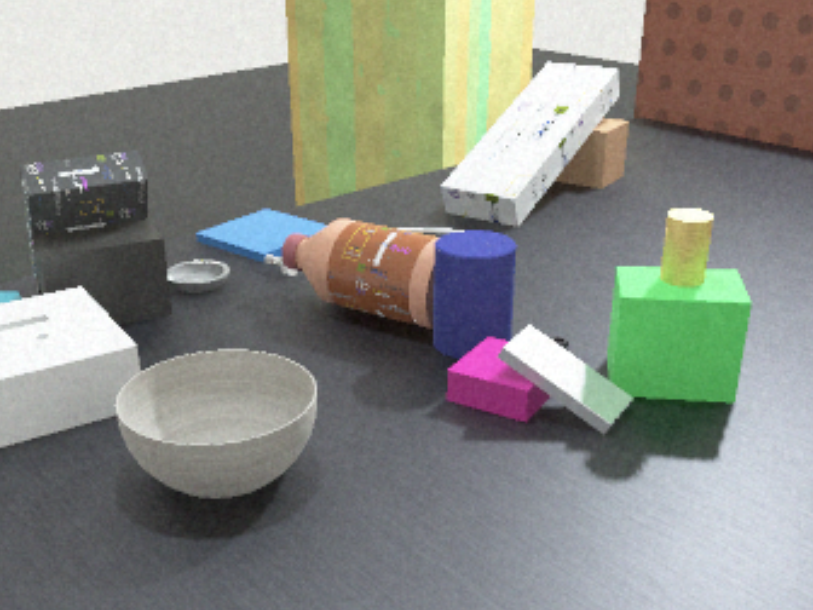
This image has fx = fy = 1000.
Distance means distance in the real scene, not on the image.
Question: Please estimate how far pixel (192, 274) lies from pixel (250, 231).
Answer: Around 106 millimetres.

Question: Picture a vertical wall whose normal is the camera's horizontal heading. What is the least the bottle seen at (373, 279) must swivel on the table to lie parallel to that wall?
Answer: Around 32 degrees.

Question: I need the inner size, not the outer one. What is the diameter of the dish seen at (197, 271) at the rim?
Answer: Around 46 millimetres.

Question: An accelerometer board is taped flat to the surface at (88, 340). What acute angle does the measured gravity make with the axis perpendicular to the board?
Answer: Around 0 degrees.

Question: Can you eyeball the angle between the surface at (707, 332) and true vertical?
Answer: Around 0 degrees.

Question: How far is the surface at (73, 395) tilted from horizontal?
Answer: Around 90 degrees.

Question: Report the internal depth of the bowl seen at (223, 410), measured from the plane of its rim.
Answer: Around 47 millimetres.

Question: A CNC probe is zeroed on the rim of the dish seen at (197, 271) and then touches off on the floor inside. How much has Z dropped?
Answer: Around 8 millimetres.

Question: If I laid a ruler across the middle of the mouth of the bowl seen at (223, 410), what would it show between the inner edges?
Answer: Around 114 millimetres.

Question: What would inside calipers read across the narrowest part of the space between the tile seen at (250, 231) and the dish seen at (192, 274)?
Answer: Around 43 millimetres.

